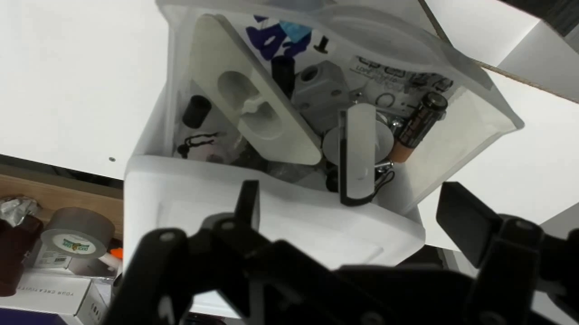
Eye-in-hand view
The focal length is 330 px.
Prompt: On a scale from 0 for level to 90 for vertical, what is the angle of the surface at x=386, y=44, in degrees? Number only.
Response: 12

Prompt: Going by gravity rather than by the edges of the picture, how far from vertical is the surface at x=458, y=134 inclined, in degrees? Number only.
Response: 8

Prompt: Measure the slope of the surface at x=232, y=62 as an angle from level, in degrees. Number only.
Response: 14

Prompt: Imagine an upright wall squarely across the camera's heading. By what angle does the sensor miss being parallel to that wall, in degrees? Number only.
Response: 42

